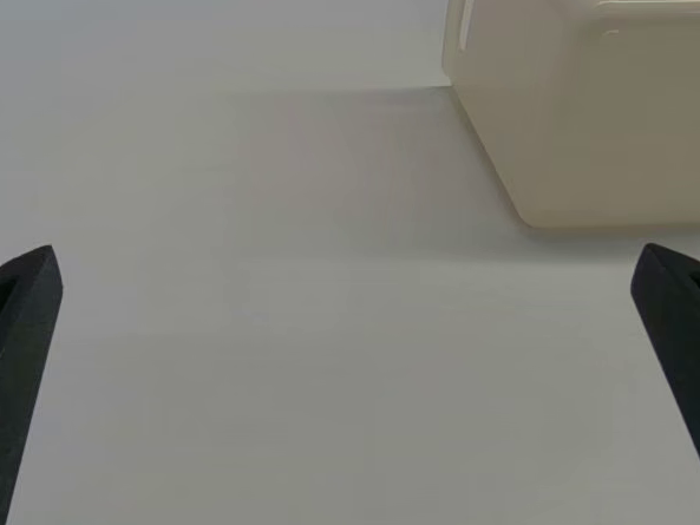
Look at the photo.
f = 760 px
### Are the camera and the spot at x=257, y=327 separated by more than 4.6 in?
Yes

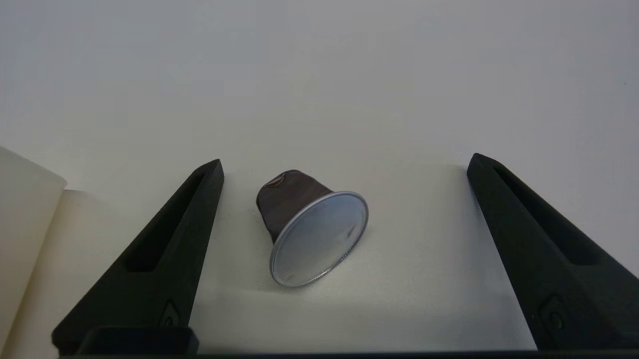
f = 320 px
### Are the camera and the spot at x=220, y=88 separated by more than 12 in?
No

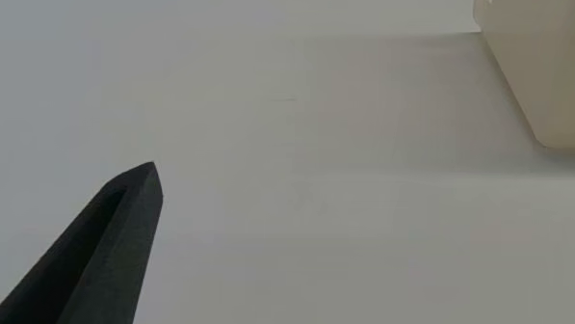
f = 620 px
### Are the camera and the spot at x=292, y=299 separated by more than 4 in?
Yes

